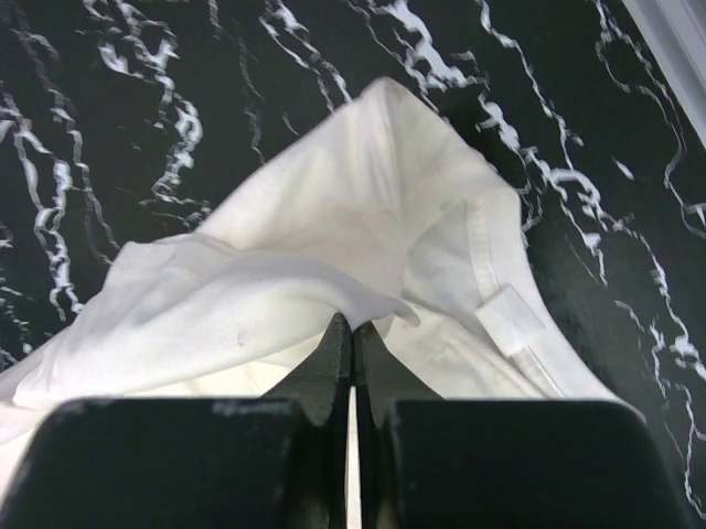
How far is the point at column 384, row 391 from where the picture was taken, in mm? 83 millimetres
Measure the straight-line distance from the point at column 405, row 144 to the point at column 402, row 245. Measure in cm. 5.6 centimetres
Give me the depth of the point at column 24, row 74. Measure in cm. 31.0 centimetres
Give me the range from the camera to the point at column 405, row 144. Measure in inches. 9.4 inches
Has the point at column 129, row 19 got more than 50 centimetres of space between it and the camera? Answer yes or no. no
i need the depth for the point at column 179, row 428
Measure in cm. 3.3 centimetres
